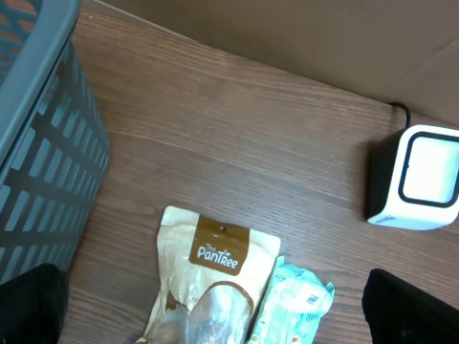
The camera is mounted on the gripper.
From fingertips to the basket @ column 9, row 143, what's the distance? [cm] Digits only.

10.7

